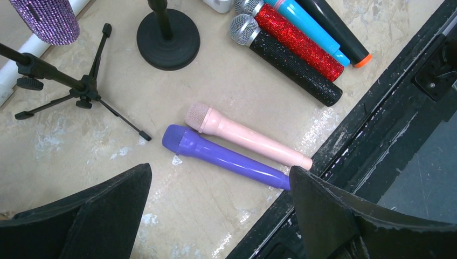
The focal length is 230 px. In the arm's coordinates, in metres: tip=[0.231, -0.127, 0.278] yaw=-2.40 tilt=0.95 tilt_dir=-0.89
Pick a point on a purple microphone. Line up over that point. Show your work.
Purple microphone: pixel (226, 158)
Where the gripper would land: (213, 160)
Offset right in the picture ≈ 0.021 m
Offset up in the picture ≈ 0.004 m
Picture right, in the arm's axes = (cos(yaw), sin(yaw)) = (cos(-2.40), sin(-2.40)) = (-0.737, -0.675)
Picture up, in the arm's axes = (-sin(yaw), cos(yaw)) = (0.675, -0.737)
Move = offset right × picture right + offset up × picture up = 0.021 × (-0.737, -0.675) + 0.004 × (0.675, -0.737) = (-0.013, -0.017) m
Goal = tip + move = (0.231, -0.127) + (-0.013, -0.017) = (0.218, -0.144) m
Distance to move = √((-0.013)² + (-0.017)²) = 0.021 m
Lined up already (within 0.02 m)? 0.021 ≥ 0.02, so no
